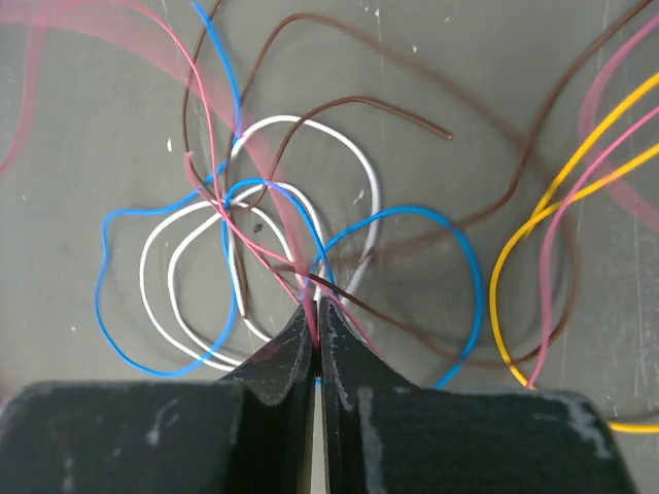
**Taking depth into account, what's the distance between the surface at [139, 106] and the surface at [240, 319]? Don't use digits.**
Thirteen centimetres.

**For the log: distance between the surface at [614, 347] and the surface at [491, 270]? Don't use digits.**
Four centimetres.

**Estimate depth: the surface at [491, 270]. Don't use digits.**
Thirteen centimetres.

**How far does the surface at [498, 286] lie from the point of view of this shot? Don't use digits.**
Thirteen centimetres.

**Is the surface at [382, 313] or is the surface at [614, 347] the farther one from the camera?**
The surface at [382, 313].

**Is it more than 10 centimetres from the camera to the surface at [240, 319]?**
Yes.

**Let me know the depth of the surface at [139, 106]. Don't use digits.**
Twenty-two centimetres.

**How far from the camera would you say the surface at [116, 106] is? Don't use digits.**
Twenty-three centimetres.

